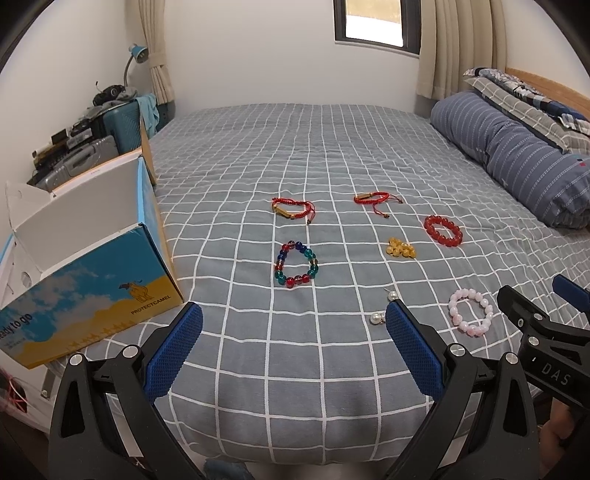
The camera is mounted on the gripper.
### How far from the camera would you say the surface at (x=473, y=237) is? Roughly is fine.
31 centimetres

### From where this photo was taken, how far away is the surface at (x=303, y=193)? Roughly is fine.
41 centimetres

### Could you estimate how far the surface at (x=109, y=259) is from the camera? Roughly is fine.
15 centimetres

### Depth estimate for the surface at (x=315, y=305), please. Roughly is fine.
23 centimetres

